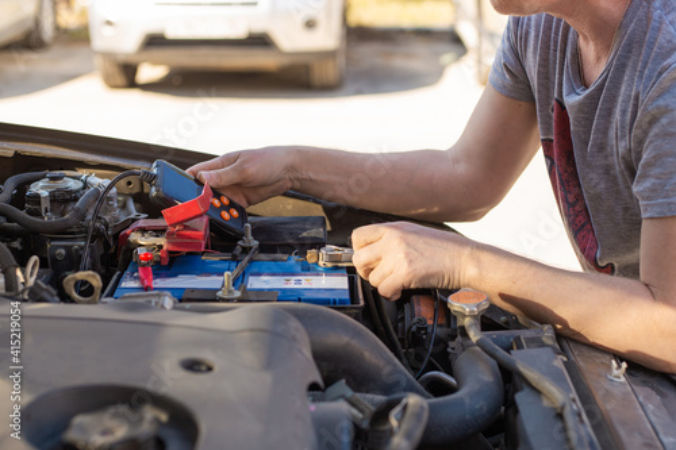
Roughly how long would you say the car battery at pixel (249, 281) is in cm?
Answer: 25 centimetres
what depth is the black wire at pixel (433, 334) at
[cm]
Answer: 120 centimetres
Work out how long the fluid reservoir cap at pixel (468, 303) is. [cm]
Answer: 4 centimetres
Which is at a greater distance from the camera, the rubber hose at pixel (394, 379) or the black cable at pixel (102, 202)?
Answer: The black cable
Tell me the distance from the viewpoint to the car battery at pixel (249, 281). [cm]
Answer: 121 centimetres
